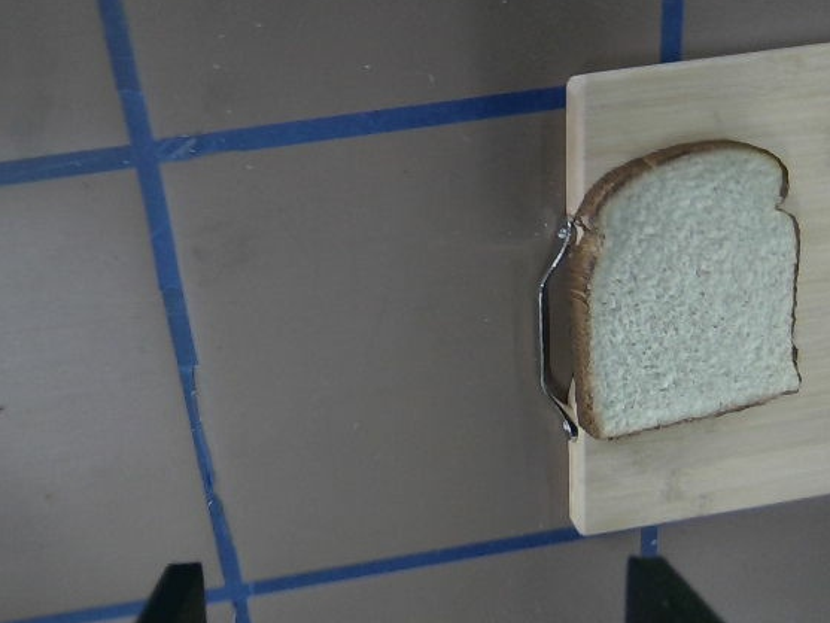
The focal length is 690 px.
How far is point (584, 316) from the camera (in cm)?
31.9
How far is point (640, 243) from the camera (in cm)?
30.9
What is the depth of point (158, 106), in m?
0.29
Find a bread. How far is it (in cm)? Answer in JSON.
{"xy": [681, 261], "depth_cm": 31.5}
